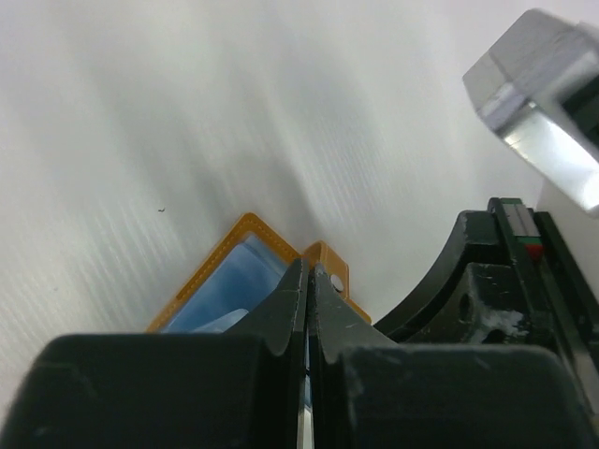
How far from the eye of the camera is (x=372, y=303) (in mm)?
233

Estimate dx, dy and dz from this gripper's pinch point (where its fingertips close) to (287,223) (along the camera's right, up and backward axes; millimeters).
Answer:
(-10, 20, -58)

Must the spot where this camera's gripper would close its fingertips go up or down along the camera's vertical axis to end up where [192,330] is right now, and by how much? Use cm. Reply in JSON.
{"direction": "down", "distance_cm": 3.1}

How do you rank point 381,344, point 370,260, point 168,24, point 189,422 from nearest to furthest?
point 189,422, point 381,344, point 168,24, point 370,260

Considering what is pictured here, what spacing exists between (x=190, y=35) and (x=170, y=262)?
115 millimetres

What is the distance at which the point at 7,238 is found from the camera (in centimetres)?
15.1

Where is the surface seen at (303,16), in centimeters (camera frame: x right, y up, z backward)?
(0.0, 12.1, -21.0)

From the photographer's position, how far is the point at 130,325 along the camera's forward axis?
172mm

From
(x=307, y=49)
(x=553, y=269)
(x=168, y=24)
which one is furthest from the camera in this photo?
(x=307, y=49)

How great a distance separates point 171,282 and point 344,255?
3.96 inches

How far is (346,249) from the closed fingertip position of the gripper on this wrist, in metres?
0.079

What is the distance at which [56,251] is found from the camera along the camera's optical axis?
159 millimetres

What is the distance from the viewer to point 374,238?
234 mm

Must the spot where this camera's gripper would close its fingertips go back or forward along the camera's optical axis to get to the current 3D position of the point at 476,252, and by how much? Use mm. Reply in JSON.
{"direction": "back", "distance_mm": 34}

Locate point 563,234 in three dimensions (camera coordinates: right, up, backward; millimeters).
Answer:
(77, -3, -108)

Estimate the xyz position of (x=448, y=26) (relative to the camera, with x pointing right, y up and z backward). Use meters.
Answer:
(0.104, 0.143, -0.261)

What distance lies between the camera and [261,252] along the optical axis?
194mm

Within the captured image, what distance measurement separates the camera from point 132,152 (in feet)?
0.563

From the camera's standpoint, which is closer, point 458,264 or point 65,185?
point 458,264

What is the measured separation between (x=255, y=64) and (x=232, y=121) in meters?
0.035

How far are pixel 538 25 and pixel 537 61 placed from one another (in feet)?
0.062

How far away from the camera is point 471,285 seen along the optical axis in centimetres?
10.2

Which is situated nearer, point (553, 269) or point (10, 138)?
point (553, 269)

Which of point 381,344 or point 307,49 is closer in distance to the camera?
point 381,344

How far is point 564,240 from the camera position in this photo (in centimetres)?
10.8
